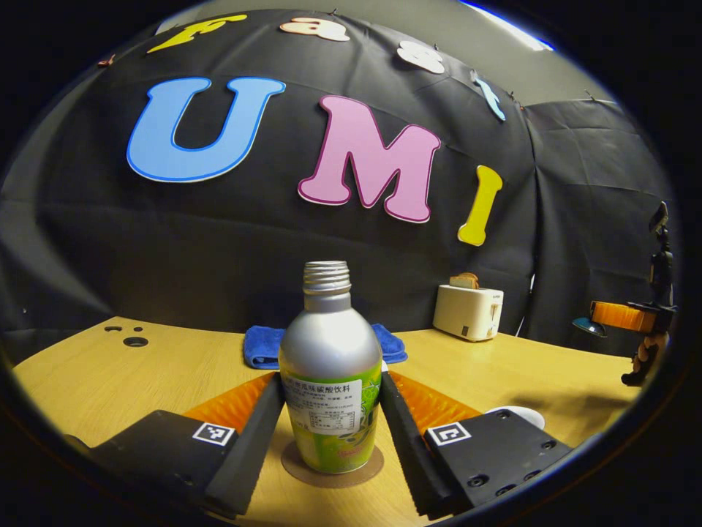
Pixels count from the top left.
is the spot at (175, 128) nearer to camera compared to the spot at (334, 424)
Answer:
No.
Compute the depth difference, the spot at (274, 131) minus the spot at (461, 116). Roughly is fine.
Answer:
-212 millimeters.
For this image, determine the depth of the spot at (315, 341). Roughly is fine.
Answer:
96 millimeters.
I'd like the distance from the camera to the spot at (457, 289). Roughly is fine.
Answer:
647 millimeters.
